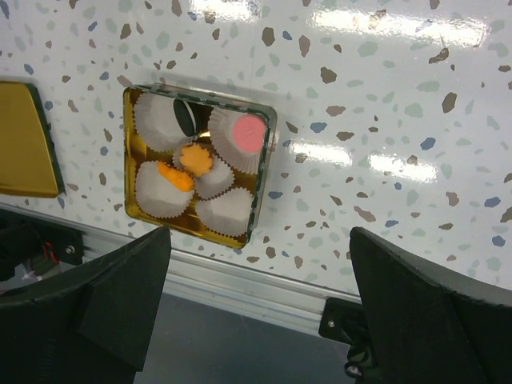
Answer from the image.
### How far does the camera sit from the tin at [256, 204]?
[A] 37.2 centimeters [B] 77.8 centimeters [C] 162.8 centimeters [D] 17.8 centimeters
A

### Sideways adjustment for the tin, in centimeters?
Left 0.6 centimeters

